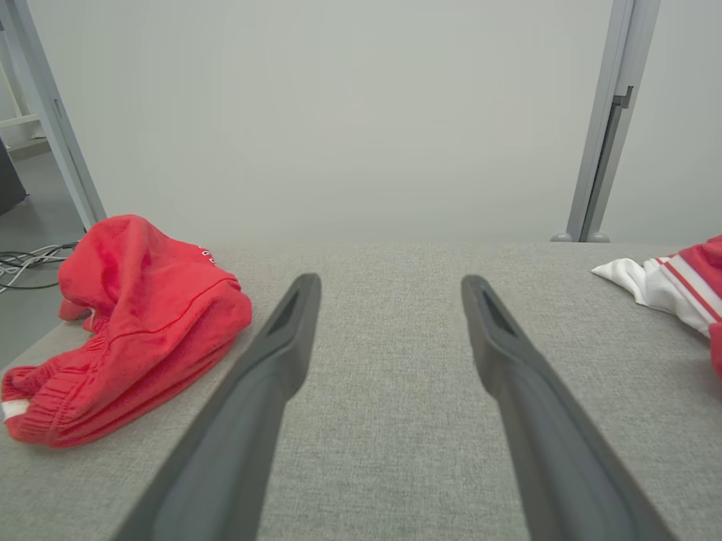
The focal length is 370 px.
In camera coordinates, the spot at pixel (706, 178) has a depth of 567 millimetres.
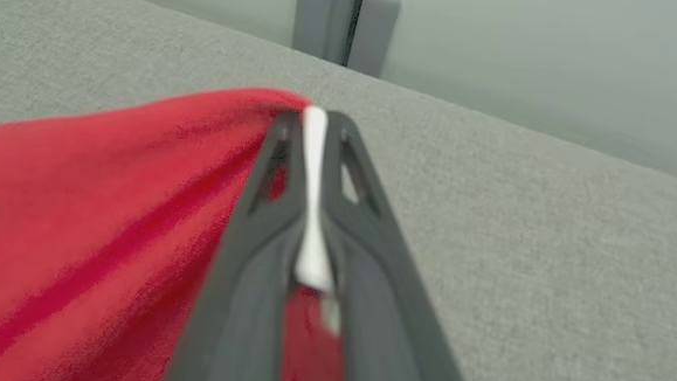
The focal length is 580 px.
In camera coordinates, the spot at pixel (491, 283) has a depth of 251 millimetres.
